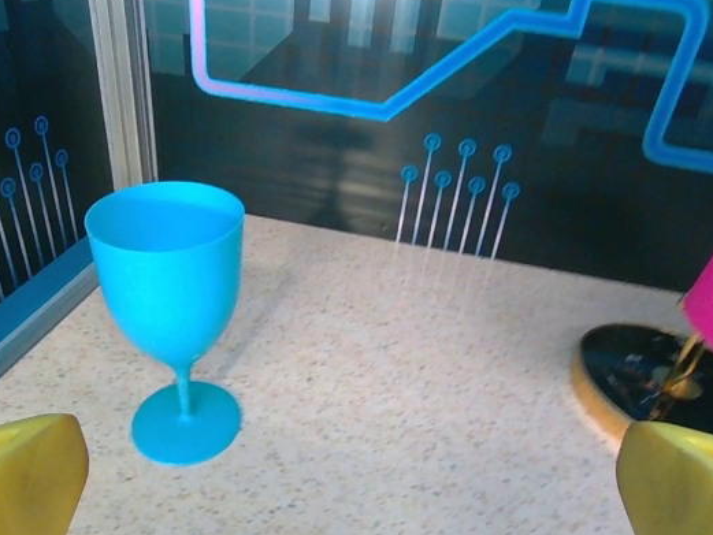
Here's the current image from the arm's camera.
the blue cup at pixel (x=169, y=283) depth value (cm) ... 26.3
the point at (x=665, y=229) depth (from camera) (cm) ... 56.8
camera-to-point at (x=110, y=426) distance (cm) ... 36.8
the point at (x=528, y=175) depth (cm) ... 56.6
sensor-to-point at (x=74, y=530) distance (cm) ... 30.5
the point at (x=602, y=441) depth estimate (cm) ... 40.6
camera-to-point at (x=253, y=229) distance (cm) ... 62.0
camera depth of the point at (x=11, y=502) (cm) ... 7.6
